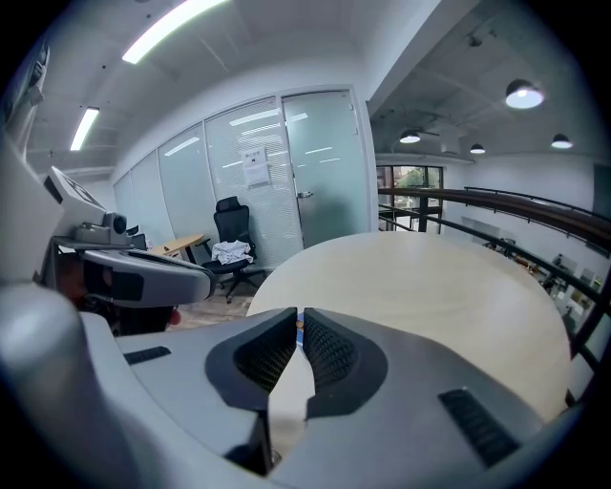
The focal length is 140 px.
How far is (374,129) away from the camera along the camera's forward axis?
3341mm

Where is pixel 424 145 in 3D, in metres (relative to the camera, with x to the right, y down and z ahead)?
(3.681, -2.967, 3.193)

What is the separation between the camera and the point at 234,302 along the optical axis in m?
1.773

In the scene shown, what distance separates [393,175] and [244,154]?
5.328 m

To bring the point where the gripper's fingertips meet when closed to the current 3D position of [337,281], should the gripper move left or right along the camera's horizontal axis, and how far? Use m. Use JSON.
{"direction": "right", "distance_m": 0.116}

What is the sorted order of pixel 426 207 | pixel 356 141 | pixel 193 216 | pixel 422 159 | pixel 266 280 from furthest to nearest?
pixel 422 159 → pixel 193 216 → pixel 356 141 → pixel 426 207 → pixel 266 280

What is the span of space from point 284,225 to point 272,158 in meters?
0.900

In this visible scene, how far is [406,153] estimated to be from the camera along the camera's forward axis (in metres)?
3.595

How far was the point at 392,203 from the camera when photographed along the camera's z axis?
4.906m

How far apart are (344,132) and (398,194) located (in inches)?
39.90

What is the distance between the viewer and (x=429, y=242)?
0.587m

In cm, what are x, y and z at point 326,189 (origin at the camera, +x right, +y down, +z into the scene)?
(28.4, -67.4, 179.0)

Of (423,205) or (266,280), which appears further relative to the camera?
(423,205)

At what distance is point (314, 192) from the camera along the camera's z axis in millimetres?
1811

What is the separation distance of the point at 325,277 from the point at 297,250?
157.5 centimetres

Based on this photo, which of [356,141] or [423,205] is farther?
[356,141]

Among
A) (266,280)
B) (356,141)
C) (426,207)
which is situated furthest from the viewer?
(356,141)

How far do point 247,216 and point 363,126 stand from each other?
186.4cm

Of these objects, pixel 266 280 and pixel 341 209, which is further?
pixel 341 209

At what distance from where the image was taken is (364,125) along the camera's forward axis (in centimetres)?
141.6

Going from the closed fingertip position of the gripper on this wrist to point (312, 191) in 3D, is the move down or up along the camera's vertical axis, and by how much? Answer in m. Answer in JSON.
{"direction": "up", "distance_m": 0.705}

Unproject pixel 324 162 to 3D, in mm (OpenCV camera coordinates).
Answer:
(241, -993, 1675)

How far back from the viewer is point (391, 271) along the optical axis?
45.6 centimetres

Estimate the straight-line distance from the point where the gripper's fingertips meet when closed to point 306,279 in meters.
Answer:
0.406

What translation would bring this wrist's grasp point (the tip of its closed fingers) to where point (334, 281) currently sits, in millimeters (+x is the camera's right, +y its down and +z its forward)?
(107, 80, 364)

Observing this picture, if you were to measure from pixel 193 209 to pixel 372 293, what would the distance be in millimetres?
2570

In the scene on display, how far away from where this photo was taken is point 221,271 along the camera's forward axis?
1.621 m
